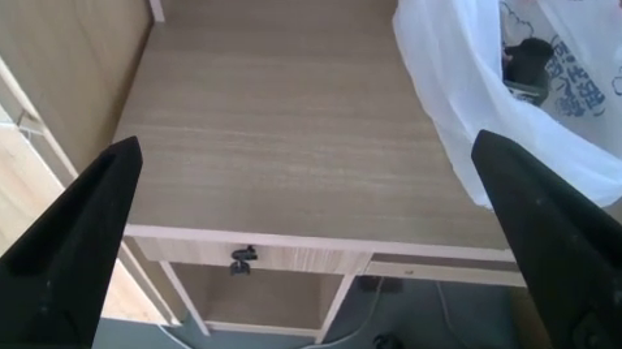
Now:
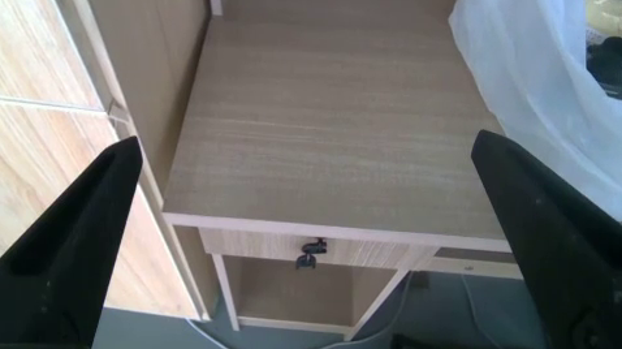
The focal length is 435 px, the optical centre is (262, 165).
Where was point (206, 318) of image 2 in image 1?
[176, 323]
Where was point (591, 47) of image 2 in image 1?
[511, 48]
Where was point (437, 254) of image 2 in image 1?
[374, 259]
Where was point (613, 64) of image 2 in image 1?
[531, 65]
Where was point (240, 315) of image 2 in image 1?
[207, 320]
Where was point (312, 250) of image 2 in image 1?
[242, 257]
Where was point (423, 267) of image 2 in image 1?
[365, 272]
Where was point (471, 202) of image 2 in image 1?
[399, 206]
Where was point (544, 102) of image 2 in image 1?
[464, 104]
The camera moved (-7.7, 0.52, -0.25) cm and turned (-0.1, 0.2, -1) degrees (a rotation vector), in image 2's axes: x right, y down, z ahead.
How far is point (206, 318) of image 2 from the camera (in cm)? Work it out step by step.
Match in image 1: (176, 323)
Lens distortion: small
Without the rotation = (176, 323) rotated by (0.1, -0.2, 1) degrees = (172, 321)
Shift in x = 172 − 206 = -34 px
Pixels from centre = 172 − 262 = -90 px
Depth = (focal length × move right − pixels from centre × move ahead) ÷ shift = (435 × (-7.7) − (-90) × (-0.25)) ÷ (-34) = (-3349.5 − 22.5) ÷ (-34) = -3372 ÷ (-34) = 99.2 cm
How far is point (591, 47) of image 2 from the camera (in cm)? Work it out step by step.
Match in image 1: (511, 48)
Lens distortion: small
Without the rotation = (511, 48) rotated by (0.1, -0.2, 1) degrees = (511, 52)
Shift in x = 511 − 591 = -80 px
Pixels from centre = 511 − 262 = 249 px
Depth = (focal length × move right − pixels from centre × move ahead) ÷ shift = (435 × (-7.7) − 249 × (-0.25)) ÷ (-80) = (-3349.5 − (-62.25)) ÷ (-80) = -3287.25 ÷ (-80) = 41.1 cm
